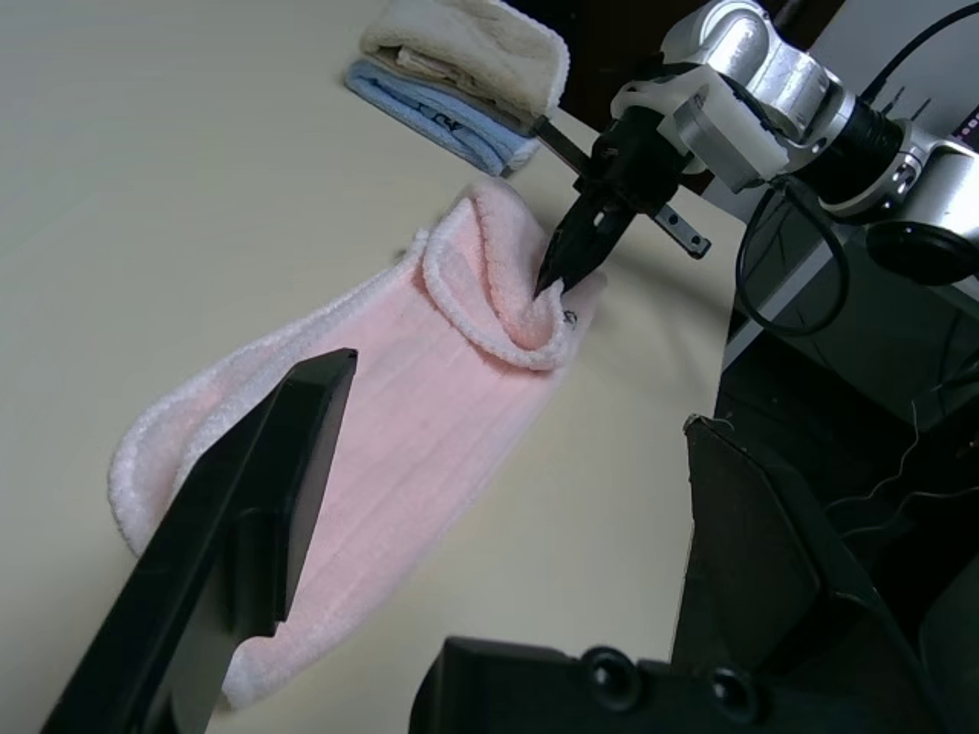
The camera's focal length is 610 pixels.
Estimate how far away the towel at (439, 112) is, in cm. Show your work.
Actual size ≈ 3.7 cm
Edges: (427, 136), (449, 94)
Size in the image = √((449 − 427)² + (136 − 94)²) = 47 px
Depth = focal length × actual size ÷ size in the image = 610 × 3.7 ÷ 47 = 48.0 cm
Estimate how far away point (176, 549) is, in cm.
6.7
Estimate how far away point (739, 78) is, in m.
0.324
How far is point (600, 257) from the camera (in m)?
0.380
